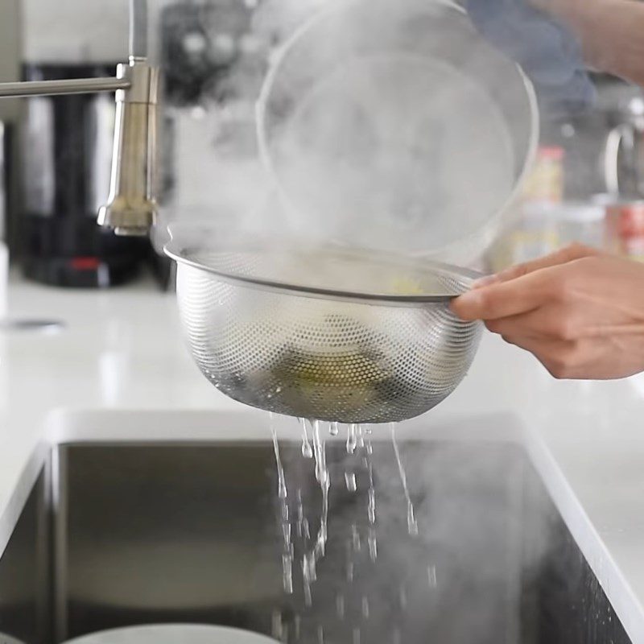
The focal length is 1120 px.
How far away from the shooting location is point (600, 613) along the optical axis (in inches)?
34.2

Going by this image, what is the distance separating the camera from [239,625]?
1.18 meters

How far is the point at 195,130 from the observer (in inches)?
70.7

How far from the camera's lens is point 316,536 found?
1194mm

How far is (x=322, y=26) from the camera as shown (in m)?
1.41

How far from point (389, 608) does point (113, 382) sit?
0.40 m

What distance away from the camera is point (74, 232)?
6.19 ft

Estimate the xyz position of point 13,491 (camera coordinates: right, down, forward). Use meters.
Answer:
(-0.26, 0.14, 0.94)

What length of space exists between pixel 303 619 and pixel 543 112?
84 centimetres

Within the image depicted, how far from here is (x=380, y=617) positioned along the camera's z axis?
3.84ft

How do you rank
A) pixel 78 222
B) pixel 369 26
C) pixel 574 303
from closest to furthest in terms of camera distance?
1. pixel 574 303
2. pixel 369 26
3. pixel 78 222

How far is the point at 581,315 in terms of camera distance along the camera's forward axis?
78cm

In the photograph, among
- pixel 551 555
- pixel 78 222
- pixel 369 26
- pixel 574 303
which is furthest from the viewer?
pixel 78 222

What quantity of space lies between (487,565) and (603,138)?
105 cm

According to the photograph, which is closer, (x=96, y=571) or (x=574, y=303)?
(x=574, y=303)

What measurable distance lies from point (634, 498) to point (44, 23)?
5.11 feet

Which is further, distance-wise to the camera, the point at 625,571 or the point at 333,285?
the point at 333,285

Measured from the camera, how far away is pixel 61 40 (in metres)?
2.10

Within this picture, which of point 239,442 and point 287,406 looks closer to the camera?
point 287,406

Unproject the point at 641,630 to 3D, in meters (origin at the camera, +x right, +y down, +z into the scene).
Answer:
(0.21, 0.20, 0.72)

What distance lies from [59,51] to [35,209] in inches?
13.6

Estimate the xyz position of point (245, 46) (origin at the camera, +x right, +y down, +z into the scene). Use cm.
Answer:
(-12, -45, 183)

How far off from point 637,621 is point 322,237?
2.59 feet
